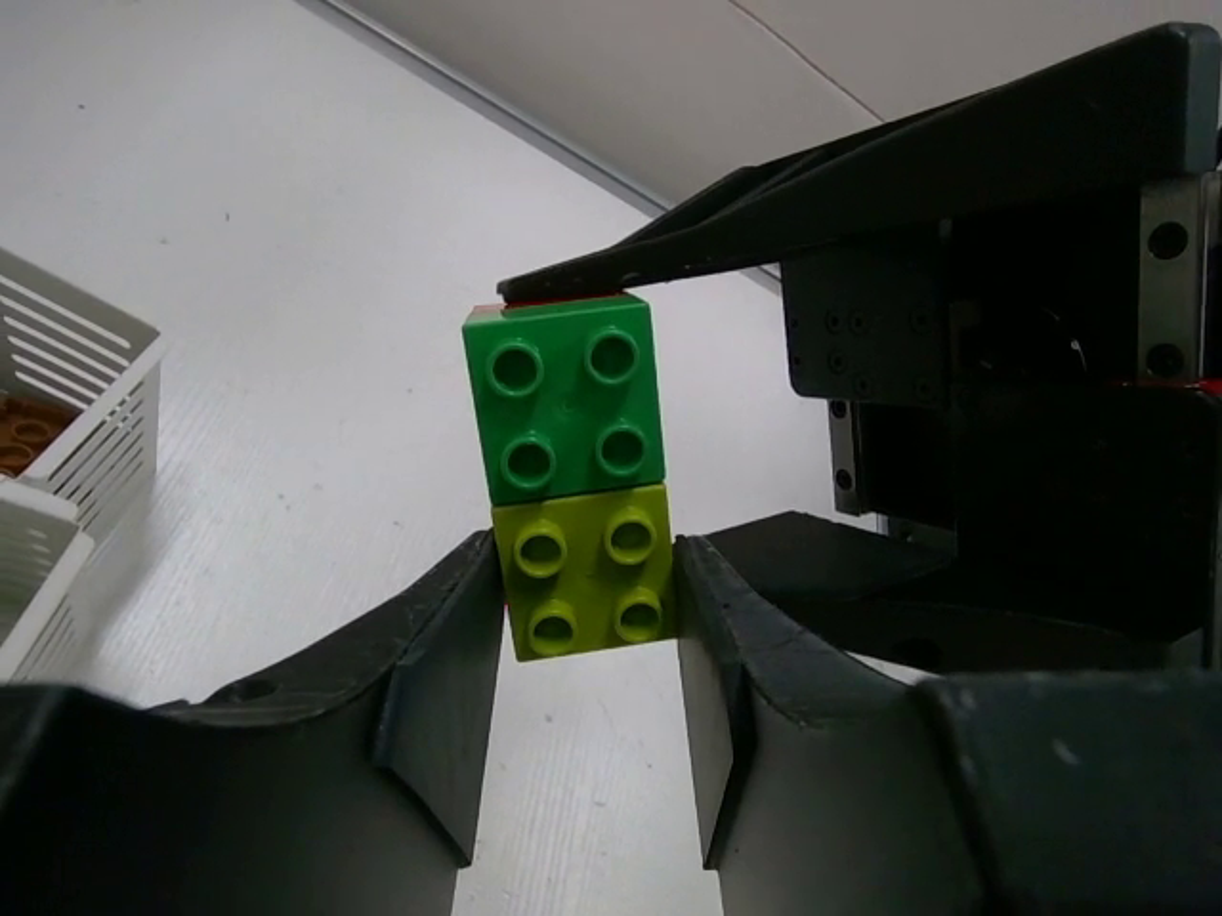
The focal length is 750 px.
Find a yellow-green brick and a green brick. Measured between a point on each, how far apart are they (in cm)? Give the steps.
Yellow-green brick: pixel (583, 575), depth ≈ 13.6 cm
Green brick: pixel (564, 405), depth ≈ 12.8 cm
Difference across the image ≈ 3.0 cm
Depth difference = 13.6 - 12.8 = 0.8 cm
Total distance = √(difference across the image² + depth difference²) = √(3.0² + 0.8²) = 3.1 cm
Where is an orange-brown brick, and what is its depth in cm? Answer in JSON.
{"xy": [29, 436], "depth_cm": 32.3}
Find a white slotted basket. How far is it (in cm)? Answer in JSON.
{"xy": [86, 373], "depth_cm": 30.7}
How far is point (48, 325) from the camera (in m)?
0.289
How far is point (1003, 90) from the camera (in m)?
0.117
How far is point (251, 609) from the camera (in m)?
0.345
